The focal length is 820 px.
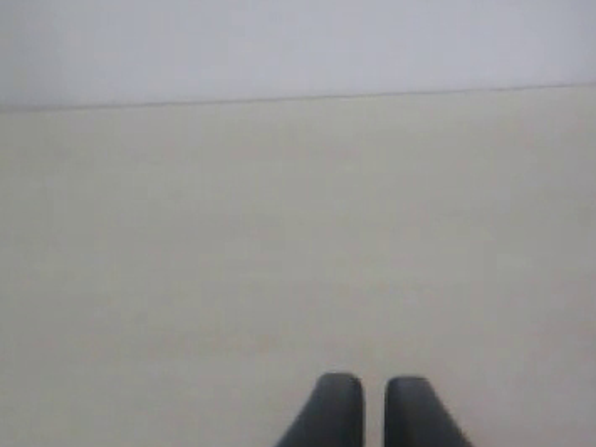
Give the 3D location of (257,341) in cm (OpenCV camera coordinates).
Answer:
(-1.9, 5.7, 40.3)

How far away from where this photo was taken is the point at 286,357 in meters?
0.39

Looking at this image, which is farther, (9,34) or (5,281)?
(9,34)

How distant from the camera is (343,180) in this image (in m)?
0.52

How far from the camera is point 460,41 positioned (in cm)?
57.8

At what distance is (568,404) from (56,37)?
0.44 m

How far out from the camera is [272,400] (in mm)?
371

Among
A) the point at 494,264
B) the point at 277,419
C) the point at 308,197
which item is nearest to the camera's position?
the point at 277,419

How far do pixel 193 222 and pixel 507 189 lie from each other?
0.19 m

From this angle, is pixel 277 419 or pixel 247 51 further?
pixel 247 51

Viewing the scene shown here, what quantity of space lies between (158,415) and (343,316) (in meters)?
0.10

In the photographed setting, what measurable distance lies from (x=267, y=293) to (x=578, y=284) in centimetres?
16.0

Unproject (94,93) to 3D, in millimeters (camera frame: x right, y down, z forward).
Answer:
(-147, -95, 629)

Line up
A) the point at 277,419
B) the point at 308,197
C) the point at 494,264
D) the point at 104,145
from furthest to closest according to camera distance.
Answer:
the point at 104,145, the point at 308,197, the point at 494,264, the point at 277,419

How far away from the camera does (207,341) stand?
40.7 cm

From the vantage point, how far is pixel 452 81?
597 mm

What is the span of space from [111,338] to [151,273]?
5.2 centimetres

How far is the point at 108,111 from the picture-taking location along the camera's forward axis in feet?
2.08

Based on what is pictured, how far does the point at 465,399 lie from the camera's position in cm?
35.5

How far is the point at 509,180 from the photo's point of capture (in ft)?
1.63

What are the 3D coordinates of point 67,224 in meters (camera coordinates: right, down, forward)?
(-0.135, 0.001, 0.509)

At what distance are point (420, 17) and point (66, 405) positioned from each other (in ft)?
1.14

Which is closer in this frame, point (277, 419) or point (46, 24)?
point (277, 419)
